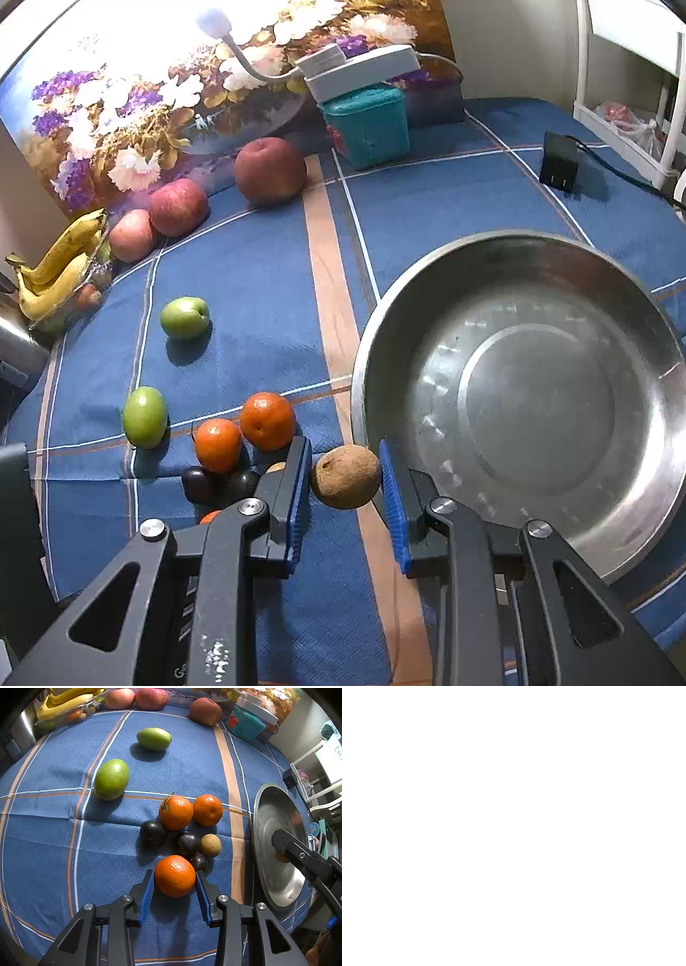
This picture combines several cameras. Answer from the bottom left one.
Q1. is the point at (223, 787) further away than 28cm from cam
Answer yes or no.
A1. No.

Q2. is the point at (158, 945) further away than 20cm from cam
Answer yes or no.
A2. No.

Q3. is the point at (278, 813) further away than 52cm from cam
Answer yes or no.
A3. No.

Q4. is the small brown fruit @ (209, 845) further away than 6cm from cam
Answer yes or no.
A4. Yes.

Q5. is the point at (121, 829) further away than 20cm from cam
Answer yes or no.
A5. No.

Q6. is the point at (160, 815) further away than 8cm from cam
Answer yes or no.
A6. Yes.

